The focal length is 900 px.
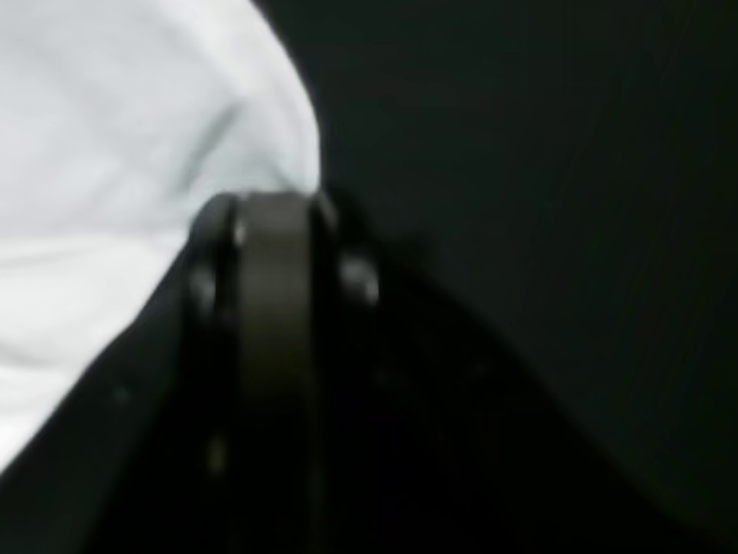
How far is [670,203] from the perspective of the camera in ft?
0.750

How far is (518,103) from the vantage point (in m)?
0.224

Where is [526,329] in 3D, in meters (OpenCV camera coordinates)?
(0.036, 0.012, 0.214)

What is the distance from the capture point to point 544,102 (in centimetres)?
22.6

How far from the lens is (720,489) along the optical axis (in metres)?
0.218

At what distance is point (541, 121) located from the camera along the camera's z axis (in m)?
0.225

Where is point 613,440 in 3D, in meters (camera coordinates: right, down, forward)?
(0.056, 0.038, 0.214)

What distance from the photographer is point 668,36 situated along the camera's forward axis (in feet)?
0.776

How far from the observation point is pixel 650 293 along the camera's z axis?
0.223 m

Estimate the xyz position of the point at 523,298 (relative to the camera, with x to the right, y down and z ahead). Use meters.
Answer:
(0.036, 0.005, 0.215)

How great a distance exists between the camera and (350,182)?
0.210 meters

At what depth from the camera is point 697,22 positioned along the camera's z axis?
239 millimetres
